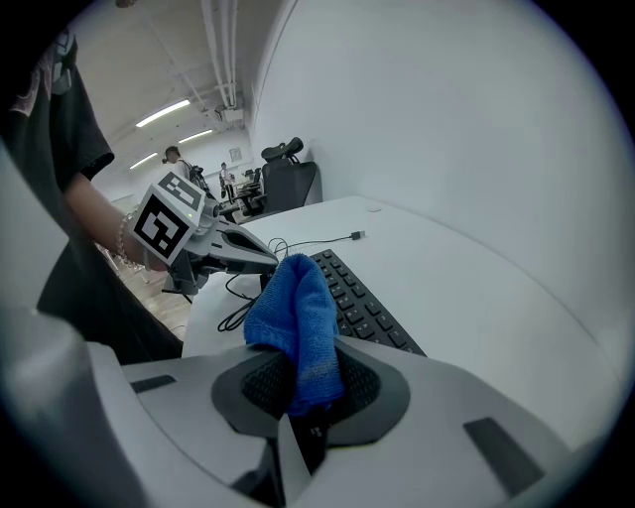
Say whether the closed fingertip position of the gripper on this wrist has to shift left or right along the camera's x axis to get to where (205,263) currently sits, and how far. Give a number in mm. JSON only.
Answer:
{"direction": "left", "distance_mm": 138}

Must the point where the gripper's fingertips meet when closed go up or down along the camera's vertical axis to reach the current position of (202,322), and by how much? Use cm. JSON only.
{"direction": "down", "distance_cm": 4.3}

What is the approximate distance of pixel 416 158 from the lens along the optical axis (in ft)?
1.071

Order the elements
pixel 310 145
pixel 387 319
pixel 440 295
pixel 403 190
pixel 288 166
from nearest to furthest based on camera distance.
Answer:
pixel 387 319 → pixel 440 295 → pixel 403 190 → pixel 310 145 → pixel 288 166

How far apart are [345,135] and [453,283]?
0.678m

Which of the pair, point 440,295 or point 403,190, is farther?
point 403,190

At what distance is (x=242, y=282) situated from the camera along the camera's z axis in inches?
9.80

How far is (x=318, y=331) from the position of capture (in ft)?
0.273

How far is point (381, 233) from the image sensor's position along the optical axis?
32.7 cm

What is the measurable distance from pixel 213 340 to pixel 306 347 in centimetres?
16.4

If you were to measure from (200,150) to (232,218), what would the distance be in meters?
4.684

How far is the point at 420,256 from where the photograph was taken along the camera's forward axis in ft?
0.803

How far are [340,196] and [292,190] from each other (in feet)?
1.269

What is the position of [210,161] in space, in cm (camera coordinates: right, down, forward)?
(-325.5, -303.9, 354.4)

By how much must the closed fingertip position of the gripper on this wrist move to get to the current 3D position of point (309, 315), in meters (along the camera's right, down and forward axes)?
(0.002, -0.018, -0.016)

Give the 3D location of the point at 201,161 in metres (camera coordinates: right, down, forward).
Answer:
(-3.505, -3.018, 3.413)

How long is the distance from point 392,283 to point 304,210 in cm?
41.7

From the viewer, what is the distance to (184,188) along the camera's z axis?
13.6cm

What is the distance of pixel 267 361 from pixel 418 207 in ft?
1.651

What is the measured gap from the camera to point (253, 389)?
0.176 feet

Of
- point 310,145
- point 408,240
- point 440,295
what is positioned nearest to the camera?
point 440,295

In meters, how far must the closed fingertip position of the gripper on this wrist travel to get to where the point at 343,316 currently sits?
0.061

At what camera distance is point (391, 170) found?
0.422 m

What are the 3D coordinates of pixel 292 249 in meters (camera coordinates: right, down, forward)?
(-0.053, -0.022, 0.321)

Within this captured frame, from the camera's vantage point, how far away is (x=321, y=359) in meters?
0.072

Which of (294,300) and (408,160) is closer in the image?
(294,300)

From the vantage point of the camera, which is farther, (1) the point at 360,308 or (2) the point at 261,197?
(2) the point at 261,197
